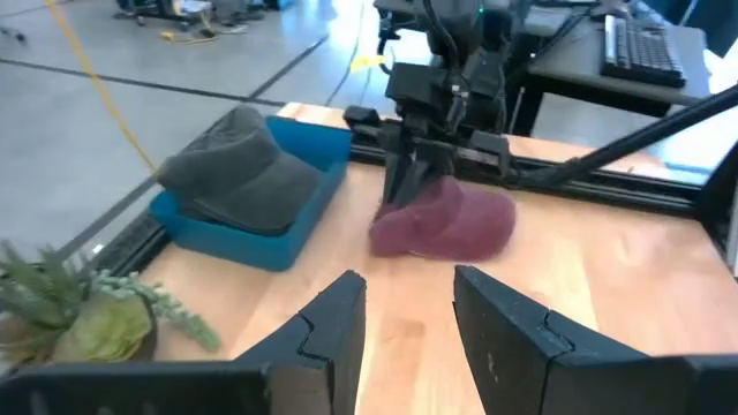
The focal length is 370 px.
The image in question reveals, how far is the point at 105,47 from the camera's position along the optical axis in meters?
3.464

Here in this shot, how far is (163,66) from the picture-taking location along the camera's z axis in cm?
317.0

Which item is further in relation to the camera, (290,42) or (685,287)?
(290,42)

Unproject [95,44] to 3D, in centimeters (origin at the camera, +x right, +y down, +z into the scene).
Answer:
(-265.4, -159.9, 353.6)

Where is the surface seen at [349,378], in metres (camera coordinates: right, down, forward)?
(-0.005, 0.035, 0.078)

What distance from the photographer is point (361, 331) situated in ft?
0.309

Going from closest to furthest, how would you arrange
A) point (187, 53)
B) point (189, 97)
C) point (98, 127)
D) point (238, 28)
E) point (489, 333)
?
point (489, 333)
point (98, 127)
point (189, 97)
point (187, 53)
point (238, 28)

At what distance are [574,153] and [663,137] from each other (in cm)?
18.7

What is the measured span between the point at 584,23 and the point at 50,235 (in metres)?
2.260

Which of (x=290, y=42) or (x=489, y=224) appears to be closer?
(x=489, y=224)

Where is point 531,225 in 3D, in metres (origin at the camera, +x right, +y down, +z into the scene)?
(0.230, 0.021, 0.538)

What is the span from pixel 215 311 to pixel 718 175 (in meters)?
0.688

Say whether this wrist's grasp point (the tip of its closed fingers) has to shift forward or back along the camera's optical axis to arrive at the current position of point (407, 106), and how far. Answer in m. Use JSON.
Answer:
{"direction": "forward", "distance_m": 0.263}

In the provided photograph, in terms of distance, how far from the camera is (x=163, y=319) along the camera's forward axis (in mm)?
405

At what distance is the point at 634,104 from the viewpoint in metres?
0.778

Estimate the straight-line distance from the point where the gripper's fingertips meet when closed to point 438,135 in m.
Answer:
0.294

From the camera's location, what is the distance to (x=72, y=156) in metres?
2.135

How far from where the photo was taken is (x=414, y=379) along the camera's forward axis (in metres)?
0.365

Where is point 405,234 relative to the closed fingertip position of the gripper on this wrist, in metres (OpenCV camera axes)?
(0.032, 0.010, 0.360)

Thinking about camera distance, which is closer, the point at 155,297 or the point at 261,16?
the point at 155,297

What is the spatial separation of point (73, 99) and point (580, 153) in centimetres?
330.2

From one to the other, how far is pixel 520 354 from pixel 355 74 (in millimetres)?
3279

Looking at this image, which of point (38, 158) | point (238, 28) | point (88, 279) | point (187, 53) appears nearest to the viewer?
point (88, 279)

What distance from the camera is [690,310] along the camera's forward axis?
1.421 feet

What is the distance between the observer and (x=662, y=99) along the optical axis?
2.432ft

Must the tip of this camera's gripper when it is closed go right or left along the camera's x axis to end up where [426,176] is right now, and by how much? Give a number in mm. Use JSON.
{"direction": "right", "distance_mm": 47}

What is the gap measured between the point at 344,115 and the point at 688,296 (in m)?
0.468
